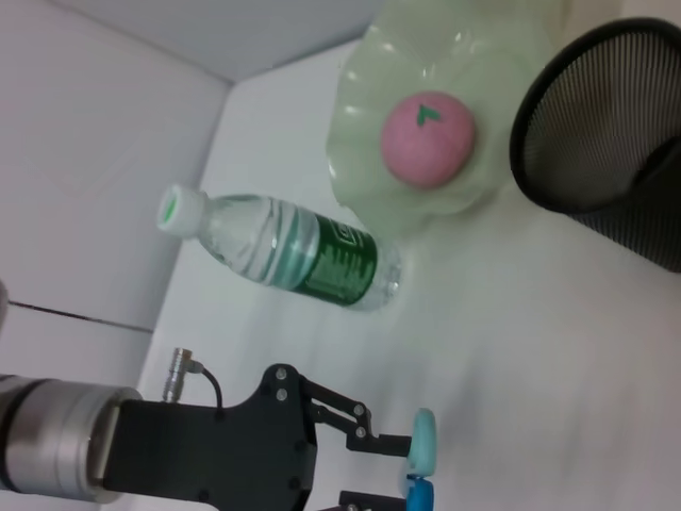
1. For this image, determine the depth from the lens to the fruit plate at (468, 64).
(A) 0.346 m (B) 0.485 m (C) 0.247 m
(B)
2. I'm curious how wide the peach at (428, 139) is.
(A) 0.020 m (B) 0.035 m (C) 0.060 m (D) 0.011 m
(C)
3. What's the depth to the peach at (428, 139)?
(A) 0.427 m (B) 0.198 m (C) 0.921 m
(A)
